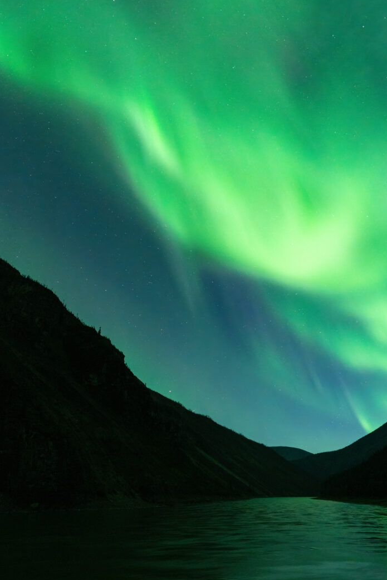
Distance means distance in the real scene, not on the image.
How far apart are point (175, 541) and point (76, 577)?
69.4ft

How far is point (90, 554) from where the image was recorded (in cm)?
3303

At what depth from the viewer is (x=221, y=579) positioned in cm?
2387

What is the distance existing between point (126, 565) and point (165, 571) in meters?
3.68

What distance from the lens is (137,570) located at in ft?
86.3

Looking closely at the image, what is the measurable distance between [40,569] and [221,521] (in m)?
50.6

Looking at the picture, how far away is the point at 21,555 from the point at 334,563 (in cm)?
2303

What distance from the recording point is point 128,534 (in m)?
48.5

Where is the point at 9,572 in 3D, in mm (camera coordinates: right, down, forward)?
(-11298, 17593, 25714)

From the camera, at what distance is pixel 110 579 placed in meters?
23.7

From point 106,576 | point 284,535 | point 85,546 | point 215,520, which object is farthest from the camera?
point 215,520

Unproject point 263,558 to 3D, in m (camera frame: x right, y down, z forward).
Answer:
(5.24, 20.61, 32.44)

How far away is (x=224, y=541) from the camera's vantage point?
4283cm

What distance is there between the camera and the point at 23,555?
106ft

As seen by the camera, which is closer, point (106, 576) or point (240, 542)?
point (106, 576)

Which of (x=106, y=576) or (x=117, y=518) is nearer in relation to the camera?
(x=106, y=576)

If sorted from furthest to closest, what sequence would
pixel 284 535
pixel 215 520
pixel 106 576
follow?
pixel 215 520, pixel 284 535, pixel 106 576

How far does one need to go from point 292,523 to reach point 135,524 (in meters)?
25.1

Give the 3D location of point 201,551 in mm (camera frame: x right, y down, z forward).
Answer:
(679, 22119, 35595)

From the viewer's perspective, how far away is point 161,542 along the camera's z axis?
136 ft

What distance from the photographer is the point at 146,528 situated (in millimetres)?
56560

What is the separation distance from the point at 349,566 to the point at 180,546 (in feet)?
53.6

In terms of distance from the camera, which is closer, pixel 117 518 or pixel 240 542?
pixel 240 542
